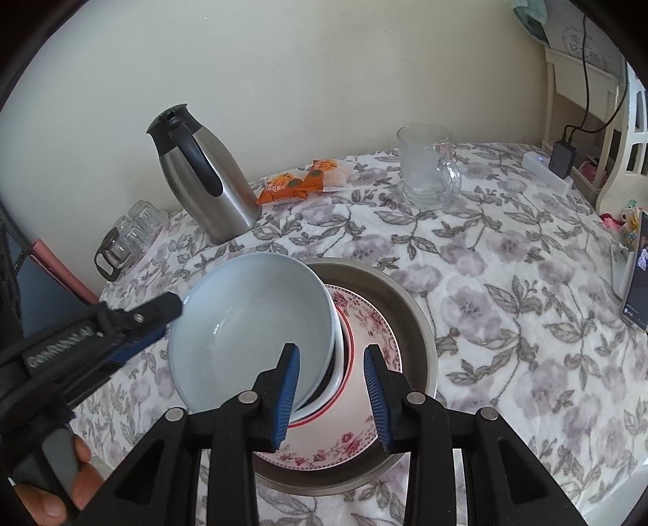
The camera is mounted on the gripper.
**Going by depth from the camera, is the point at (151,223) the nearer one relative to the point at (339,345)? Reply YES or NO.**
NO

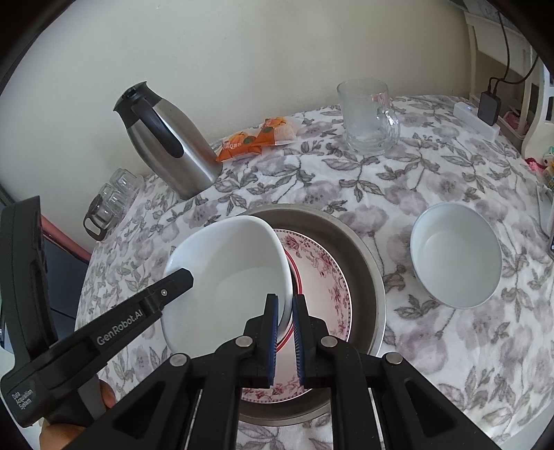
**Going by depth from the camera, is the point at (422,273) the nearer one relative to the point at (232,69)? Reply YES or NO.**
YES

